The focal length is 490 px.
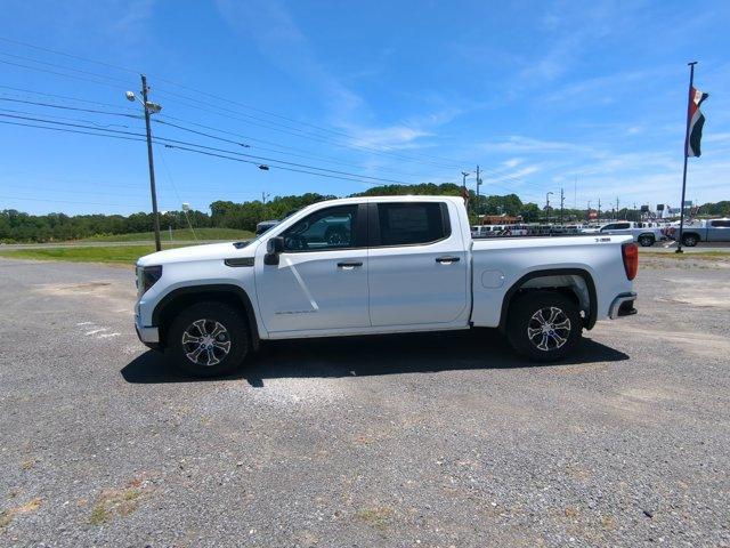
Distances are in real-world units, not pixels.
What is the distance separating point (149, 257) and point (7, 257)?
3036cm

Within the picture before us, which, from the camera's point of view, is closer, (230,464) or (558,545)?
(558,545)

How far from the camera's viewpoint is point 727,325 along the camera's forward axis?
23.8 ft

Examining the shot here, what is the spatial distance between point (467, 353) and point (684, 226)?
104 ft

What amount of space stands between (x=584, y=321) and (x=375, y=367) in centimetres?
250

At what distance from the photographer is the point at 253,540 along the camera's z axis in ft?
8.44

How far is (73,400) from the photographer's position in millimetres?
4633

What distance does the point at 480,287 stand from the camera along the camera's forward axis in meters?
5.42

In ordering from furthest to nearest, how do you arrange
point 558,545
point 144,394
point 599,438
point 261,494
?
point 144,394 > point 599,438 > point 261,494 > point 558,545

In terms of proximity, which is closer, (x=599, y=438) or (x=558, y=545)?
(x=558, y=545)

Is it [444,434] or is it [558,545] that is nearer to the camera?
[558,545]

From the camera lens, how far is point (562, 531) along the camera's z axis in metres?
2.59

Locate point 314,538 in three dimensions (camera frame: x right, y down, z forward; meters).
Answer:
(-0.27, 1.39, 2.59)

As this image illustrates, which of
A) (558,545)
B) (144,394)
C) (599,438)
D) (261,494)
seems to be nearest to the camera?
(558,545)

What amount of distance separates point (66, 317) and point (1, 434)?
5.61 meters

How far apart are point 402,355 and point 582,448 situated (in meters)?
2.71

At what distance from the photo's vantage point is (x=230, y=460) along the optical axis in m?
3.41

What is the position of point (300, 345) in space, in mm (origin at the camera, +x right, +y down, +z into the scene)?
(-861, 952, 6566)

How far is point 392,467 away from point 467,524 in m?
0.71

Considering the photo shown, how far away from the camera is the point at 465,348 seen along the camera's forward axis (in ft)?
20.4

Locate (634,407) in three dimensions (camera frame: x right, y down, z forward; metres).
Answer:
(2.31, 1.14, 4.21)

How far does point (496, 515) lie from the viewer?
108 inches

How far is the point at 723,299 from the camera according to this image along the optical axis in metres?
9.69
